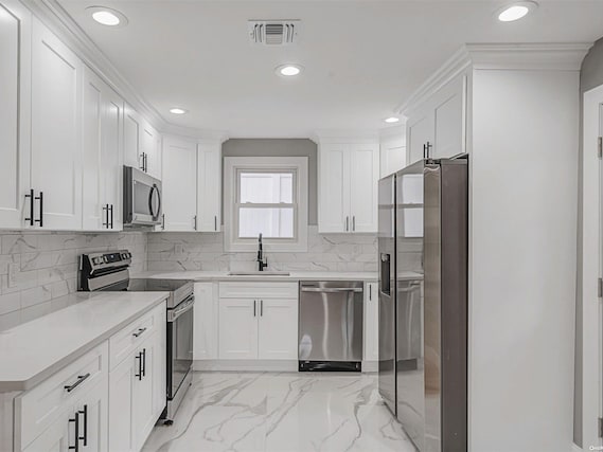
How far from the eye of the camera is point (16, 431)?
1257 mm

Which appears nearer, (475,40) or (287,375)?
(475,40)

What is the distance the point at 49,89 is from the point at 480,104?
7.35ft

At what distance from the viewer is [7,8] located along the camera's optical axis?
1.62m

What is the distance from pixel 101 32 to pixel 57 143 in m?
0.65

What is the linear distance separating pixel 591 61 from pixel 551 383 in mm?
1804

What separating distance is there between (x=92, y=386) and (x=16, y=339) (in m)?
0.37

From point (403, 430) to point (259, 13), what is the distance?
8.97 feet

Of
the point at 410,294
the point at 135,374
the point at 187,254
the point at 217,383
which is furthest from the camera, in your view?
the point at 187,254

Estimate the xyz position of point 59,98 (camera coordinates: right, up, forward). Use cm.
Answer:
(-116, 61, 206)

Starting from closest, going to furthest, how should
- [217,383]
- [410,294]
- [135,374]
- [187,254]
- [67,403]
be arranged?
1. [67,403]
2. [135,374]
3. [410,294]
4. [217,383]
5. [187,254]

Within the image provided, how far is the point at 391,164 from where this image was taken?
4.46m

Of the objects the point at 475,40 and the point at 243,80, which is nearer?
the point at 475,40

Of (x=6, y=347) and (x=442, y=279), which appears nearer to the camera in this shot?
(x=6, y=347)

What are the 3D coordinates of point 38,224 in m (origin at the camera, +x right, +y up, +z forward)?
(-1.12, 0.00, 1.83)

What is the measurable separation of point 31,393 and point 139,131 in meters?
2.56

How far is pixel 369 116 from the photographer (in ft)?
13.0

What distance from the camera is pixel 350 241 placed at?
4823mm

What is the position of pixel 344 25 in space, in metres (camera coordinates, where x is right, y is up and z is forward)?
(0.22, 1.00, 2.19)

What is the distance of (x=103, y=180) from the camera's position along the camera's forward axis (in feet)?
8.67

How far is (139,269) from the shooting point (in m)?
4.45

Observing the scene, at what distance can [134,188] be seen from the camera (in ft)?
10.1

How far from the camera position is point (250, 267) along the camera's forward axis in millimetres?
4813
